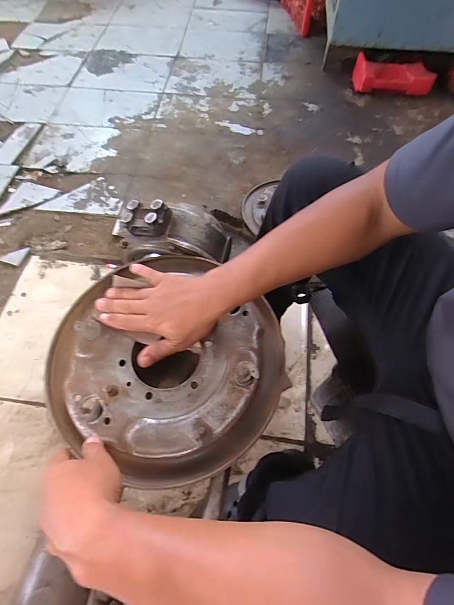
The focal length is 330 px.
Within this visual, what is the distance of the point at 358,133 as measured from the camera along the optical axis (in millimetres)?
1190

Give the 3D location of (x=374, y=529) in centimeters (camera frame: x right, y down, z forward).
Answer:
(13.1, 20.1, 28.7)

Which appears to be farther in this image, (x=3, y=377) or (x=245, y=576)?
(x=3, y=377)

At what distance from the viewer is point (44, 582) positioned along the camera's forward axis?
0.34m

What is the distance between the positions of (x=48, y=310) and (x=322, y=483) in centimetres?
79.4

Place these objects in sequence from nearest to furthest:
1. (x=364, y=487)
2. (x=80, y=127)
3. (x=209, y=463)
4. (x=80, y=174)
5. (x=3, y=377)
(x=364, y=487), (x=209, y=463), (x=3, y=377), (x=80, y=174), (x=80, y=127)

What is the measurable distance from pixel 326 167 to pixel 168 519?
0.47 meters

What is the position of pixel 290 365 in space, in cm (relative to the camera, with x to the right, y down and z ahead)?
(15.4, 15.4, 79.5)

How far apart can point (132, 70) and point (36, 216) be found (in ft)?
2.78

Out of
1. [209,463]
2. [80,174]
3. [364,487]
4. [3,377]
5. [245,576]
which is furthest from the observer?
[80,174]

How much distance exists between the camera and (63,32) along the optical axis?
5.177 ft

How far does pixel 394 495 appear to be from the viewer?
12.15 inches

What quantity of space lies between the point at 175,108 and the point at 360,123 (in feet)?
2.33

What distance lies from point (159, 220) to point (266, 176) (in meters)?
0.69

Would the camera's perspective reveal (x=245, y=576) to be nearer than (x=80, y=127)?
Yes

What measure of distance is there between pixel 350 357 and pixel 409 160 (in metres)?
0.34

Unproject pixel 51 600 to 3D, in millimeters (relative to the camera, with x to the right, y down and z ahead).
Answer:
(-180, 305, 333)

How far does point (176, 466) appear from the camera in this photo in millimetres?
377

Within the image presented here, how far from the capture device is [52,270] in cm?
91.9

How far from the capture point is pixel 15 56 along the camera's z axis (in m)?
1.44

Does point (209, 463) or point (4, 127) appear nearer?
point (209, 463)

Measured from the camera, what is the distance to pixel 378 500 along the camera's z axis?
30.7 centimetres

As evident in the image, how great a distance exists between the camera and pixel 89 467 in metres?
0.30
